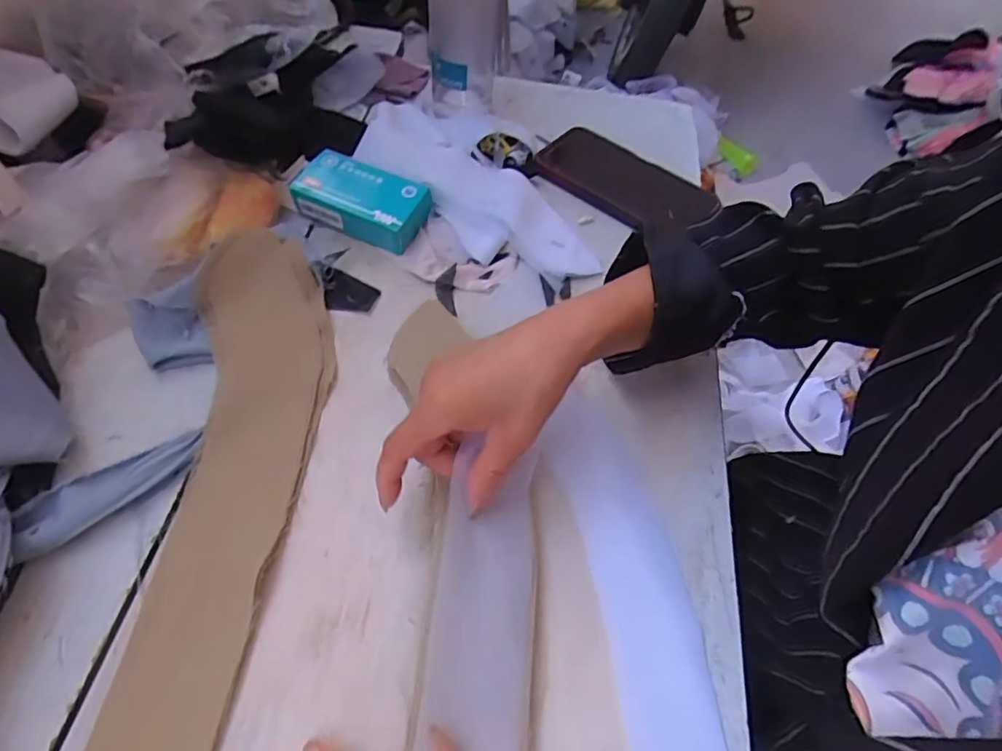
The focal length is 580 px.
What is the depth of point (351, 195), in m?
0.462
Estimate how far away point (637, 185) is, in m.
0.535
